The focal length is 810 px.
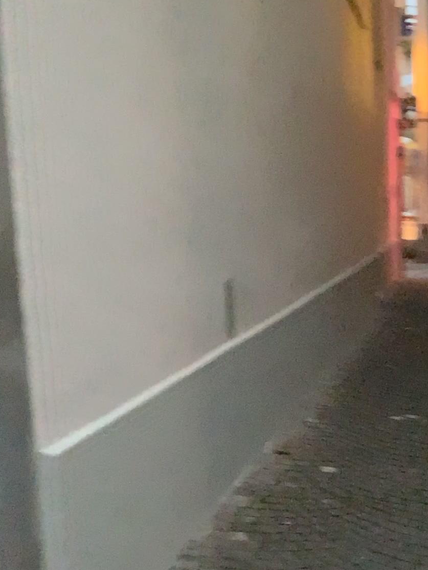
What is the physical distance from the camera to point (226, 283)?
4080 millimetres

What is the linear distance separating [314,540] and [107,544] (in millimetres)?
992

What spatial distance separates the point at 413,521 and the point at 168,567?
1.12m

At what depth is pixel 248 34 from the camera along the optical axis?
455 centimetres

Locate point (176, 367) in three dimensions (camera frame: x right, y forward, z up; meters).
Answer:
(-0.15, 3.28, -0.34)

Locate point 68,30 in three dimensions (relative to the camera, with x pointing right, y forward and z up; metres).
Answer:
(-0.43, 2.44, 0.76)

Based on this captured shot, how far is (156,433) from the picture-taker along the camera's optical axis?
3.00 meters

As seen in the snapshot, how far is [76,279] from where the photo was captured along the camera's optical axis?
2.45 metres

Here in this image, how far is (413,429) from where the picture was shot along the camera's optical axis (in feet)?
15.6

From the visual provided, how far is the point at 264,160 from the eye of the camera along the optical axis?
4862mm

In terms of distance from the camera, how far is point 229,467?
3.90 metres

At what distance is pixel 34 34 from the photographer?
7.31 ft

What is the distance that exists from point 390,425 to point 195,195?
2.05 m

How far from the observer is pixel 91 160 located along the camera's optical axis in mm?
2576

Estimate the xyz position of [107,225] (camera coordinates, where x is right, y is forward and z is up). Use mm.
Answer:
(-353, 2678, 195)
